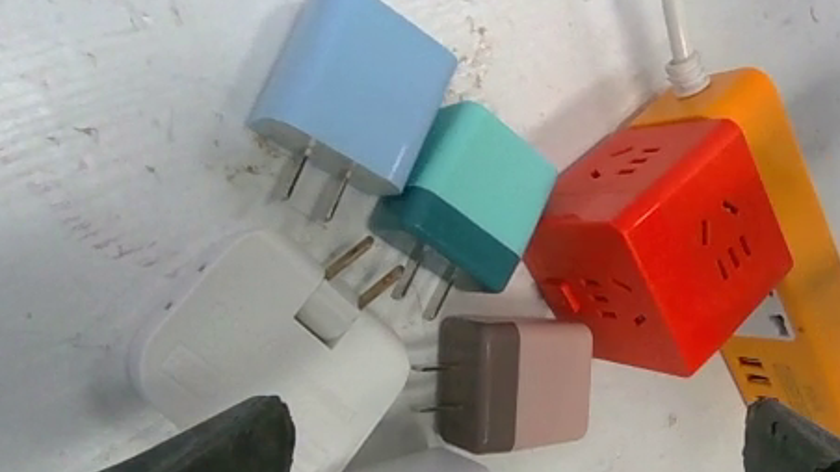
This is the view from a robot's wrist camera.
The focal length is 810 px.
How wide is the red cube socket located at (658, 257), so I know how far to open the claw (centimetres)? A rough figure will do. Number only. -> 8
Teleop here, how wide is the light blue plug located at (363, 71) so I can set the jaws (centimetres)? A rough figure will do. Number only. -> 4
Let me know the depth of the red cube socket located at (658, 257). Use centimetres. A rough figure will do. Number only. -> 24
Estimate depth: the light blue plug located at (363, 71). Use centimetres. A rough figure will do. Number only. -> 21
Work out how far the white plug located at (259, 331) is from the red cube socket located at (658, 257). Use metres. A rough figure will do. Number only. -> 0.11
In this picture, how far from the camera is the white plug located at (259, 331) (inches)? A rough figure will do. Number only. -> 8
